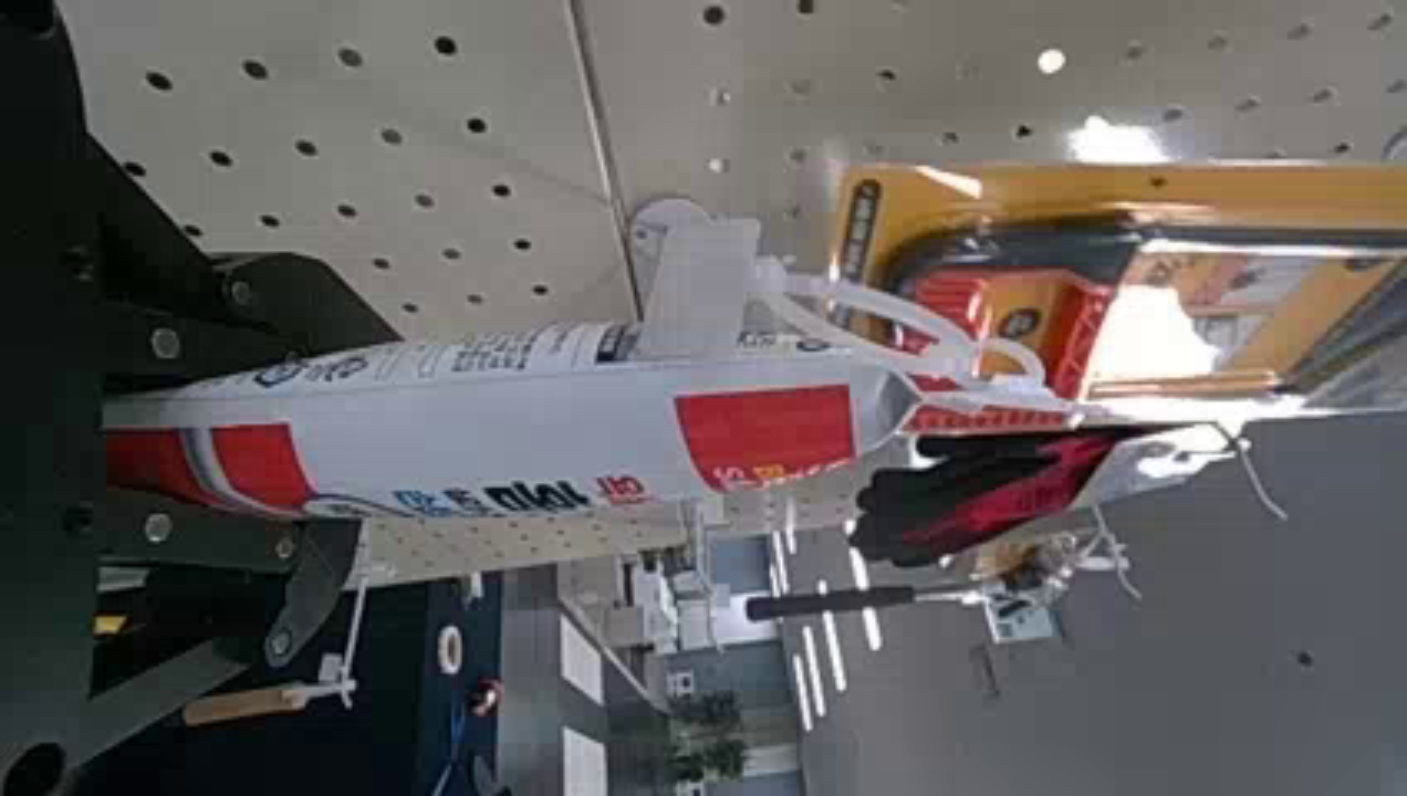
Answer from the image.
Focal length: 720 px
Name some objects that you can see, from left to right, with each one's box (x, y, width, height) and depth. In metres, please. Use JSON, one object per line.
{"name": "yellow packaged tool", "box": [830, 166, 577, 268], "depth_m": 0.233}
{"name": "black red glove", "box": [850, 428, 295, 139], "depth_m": 0.391}

